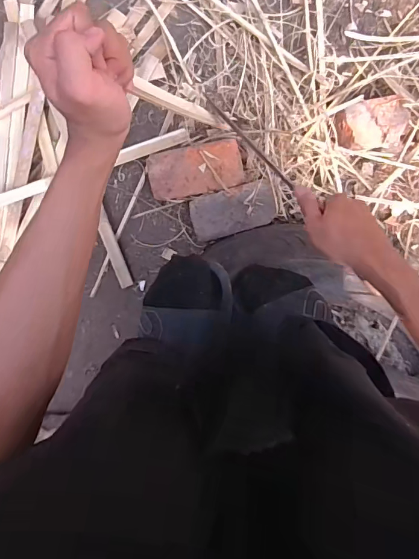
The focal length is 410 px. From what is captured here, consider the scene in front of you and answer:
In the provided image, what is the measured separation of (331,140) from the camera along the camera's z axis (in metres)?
0.694

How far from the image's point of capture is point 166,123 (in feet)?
2.403

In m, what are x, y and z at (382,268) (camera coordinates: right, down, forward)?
(0.185, -0.020, 0.457)

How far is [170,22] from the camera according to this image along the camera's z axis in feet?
2.151

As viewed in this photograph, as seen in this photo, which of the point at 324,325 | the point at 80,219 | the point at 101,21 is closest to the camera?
the point at 101,21

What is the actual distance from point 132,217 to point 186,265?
0.299m

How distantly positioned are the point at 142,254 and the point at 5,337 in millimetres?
538

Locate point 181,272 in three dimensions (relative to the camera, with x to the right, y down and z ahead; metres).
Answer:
(-0.038, -0.018, 0.543)

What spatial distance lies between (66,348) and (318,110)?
576 millimetres

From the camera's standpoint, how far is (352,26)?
0.637 meters

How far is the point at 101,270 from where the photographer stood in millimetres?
857

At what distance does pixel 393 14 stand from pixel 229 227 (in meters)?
0.493

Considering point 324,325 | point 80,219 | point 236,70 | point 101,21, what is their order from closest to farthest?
point 101,21
point 80,219
point 324,325
point 236,70

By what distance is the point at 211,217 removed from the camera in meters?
0.761

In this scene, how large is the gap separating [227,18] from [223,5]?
0.089ft

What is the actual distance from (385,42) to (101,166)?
63.0 centimetres

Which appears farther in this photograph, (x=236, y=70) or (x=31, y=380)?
(x=236, y=70)

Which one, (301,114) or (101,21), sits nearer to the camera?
(101,21)

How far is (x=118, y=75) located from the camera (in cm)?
28.4

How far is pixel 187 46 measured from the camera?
26.12 inches

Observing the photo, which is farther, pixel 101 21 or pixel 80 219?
pixel 80 219

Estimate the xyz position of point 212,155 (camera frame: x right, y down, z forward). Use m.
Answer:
(0.005, -0.233, 0.716)

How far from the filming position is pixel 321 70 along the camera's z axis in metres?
0.665
